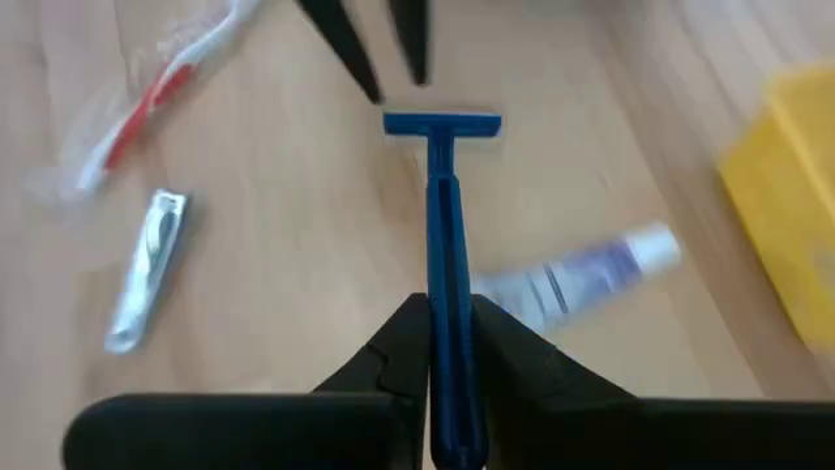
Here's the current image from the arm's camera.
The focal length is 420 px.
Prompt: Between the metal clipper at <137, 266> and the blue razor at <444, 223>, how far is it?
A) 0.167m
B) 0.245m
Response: A)

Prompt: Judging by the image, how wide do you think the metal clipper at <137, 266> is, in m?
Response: 0.016m

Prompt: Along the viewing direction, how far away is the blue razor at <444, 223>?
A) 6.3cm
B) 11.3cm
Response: B)

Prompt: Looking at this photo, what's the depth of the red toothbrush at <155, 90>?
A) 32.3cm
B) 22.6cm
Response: B)

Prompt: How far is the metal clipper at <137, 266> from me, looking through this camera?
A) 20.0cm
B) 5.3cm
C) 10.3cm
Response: A)

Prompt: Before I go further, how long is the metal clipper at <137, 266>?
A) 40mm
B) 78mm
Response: B)

